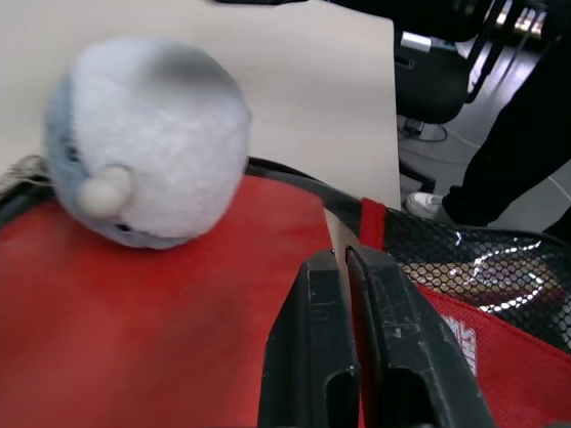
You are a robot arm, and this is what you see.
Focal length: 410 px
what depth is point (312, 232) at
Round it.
approx. 19 centimetres

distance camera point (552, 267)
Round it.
approx. 18 centimetres

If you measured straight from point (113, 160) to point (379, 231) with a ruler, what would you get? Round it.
approx. 12 centimetres

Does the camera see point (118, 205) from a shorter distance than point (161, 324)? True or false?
true

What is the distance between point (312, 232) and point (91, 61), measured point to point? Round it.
approx. 11 centimetres

